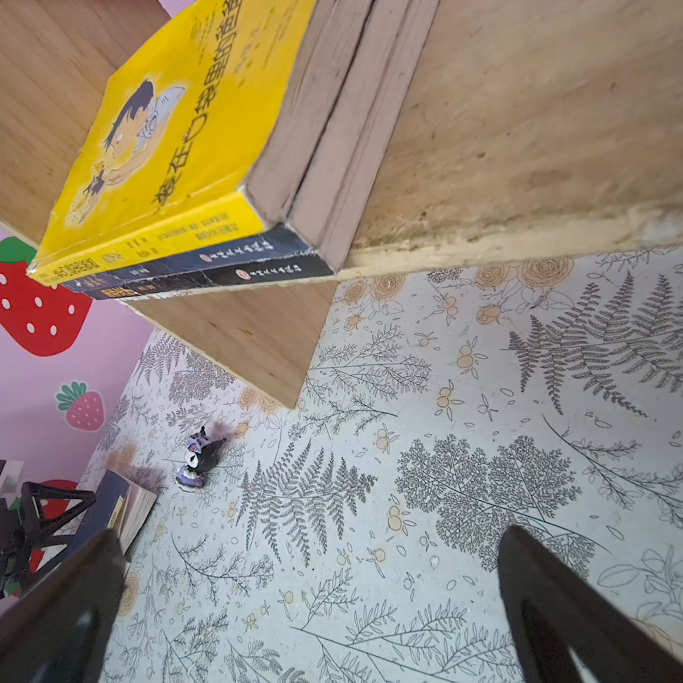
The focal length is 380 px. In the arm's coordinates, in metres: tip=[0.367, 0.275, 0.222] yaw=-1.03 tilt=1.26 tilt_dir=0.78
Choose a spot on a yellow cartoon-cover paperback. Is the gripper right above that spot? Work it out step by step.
Yellow cartoon-cover paperback: pixel (152, 200)
Spot straight below the gripper: (514, 627)
Gap right in the image ≈ -0.031 m
Gap up in the image ≈ 0.105 m
Image right, in the arm's axes = (cos(yaw), sin(yaw)) = (cos(-1.03), sin(-1.03)) = (0.515, -0.857)
Image up, in the arm's axes = (-sin(yaw), cos(yaw)) = (0.857, 0.515)
Move = gap right * image right + gap up * image up = -0.031 * (0.515, -0.857) + 0.105 * (0.857, 0.515) = (0.074, 0.081) m
New position = tip + move = (0.367, 0.275) + (0.074, 0.081) = (0.441, 0.356) m
Distance to move = sqrt(0.074^2 + 0.081^2) = 0.110 m
Lined up (within 0.02 m)? 0.110 >= 0.02, so no
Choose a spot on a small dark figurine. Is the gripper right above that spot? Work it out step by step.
Small dark figurine: pixel (201, 447)
Spot straight below the gripper: (514, 627)
Gap right in the image ≈ -0.263 m
Gap up in the image ≈ 0.164 m
Image right, in the arm's axes = (cos(yaw), sin(yaw)) = (cos(-1.03), sin(-1.03)) = (0.515, -0.857)
Image up, in the arm's axes = (-sin(yaw), cos(yaw)) = (0.857, 0.515)
Move = gap right * image right + gap up * image up = -0.263 * (0.515, -0.857) + 0.164 * (0.857, 0.515) = (0.005, 0.310) m
New position = tip + move = (0.367, 0.275) + (0.005, 0.310) = (0.372, 0.585) m
Distance to move = sqrt(0.005^2 + 0.310^2) = 0.310 m
Lined up (within 0.02 m)? 0.310 >= 0.02, so no
